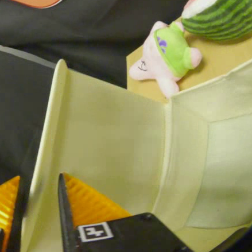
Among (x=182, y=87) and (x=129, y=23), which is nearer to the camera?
(x=182, y=87)

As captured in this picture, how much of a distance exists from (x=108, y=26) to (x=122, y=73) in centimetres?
30.6

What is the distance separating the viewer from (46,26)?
53.8cm

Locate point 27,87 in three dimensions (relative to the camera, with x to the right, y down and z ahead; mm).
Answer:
(-415, -188, 689)

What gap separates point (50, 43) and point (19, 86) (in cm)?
25.5

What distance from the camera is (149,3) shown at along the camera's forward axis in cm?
48.8

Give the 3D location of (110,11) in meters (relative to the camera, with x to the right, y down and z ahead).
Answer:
(-0.008, -0.425, 0.513)

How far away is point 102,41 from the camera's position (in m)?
0.649

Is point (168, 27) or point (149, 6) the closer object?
point (168, 27)

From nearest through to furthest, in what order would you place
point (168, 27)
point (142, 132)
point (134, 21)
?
point (142, 132)
point (168, 27)
point (134, 21)

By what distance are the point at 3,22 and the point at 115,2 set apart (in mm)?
436

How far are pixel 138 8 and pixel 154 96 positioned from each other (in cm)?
33.5

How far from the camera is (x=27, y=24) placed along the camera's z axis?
0.514 meters

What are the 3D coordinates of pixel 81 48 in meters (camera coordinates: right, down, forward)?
(-0.160, -0.363, 0.680)

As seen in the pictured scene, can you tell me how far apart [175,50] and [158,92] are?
178 mm

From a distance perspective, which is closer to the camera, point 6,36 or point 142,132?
point 142,132

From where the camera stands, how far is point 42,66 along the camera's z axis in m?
0.725

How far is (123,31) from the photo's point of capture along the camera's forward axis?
60.3cm

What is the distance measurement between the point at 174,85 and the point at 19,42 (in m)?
0.618

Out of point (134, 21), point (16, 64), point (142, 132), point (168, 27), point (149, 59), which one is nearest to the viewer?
point (142, 132)

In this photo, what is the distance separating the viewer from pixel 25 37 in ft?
1.855

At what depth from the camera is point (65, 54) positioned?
0.708m

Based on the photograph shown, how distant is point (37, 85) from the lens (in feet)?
2.350
